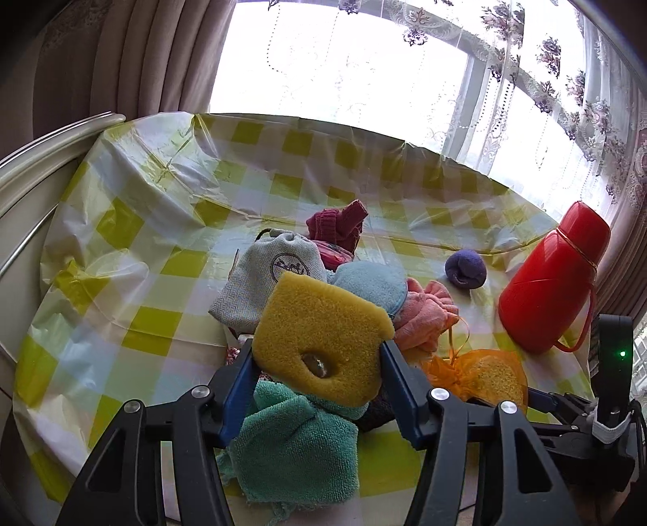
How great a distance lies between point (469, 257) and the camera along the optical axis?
0.332 meters

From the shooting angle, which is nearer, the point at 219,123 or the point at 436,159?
the point at 219,123

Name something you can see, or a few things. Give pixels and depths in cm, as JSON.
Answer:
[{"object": "yellow sponge", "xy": [320, 336], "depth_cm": 11.0}, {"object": "teal cloth", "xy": [290, 445], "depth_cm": 12.0}, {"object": "grey pouch", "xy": [262, 283], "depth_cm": 19.8}]

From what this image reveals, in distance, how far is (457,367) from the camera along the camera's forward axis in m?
0.171

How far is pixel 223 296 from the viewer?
0.615ft

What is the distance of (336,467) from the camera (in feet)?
0.376

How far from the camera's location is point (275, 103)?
49.2cm

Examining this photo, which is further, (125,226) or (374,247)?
(374,247)

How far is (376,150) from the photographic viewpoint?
48.8 cm

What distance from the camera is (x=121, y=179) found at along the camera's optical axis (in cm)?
22.2

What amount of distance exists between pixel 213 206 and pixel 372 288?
286 mm

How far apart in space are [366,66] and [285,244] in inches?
22.01

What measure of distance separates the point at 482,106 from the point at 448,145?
17.4cm

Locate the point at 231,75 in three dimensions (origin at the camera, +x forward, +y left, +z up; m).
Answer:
(0.396, 0.197, 0.461)

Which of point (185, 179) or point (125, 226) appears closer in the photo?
point (125, 226)

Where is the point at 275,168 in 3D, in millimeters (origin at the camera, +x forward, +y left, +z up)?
(452, 86, 217)

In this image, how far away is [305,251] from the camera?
0.224 m

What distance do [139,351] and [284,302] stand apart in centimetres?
17.9
